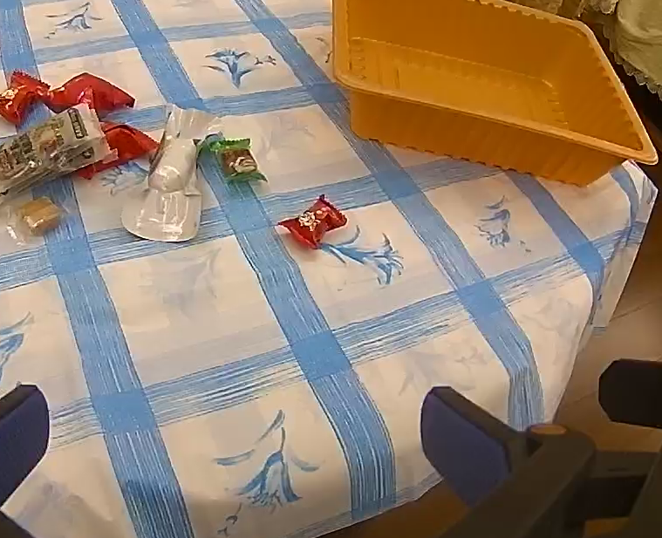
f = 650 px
Tell me the distance from the viewpoint to the spot at (544, 73). (in cm) A rough figure will do. Don't use digits.

sixty-four centimetres

checking depth order, the spot at (356, 184) or the spot at (145, 28) nearer the camera?

the spot at (356, 184)

Give me the depth of the spot at (661, 222). (in cm) A rough figure will do. Don't use digits.

one hundred eighty-three centimetres

what is distance of the spot at (370, 235) to the camera
(in cm) A rough figure will do. Don't use digits.

forty-five centimetres

What's the camera depth reading for the spot at (7, 12)? (in cm) A rough figure will do. Don't use digits.

fifty-three centimetres

How far does the camera sit from the spot at (383, 276)? (in cm) A rough figure will do. Don't use digits.

forty-three centimetres

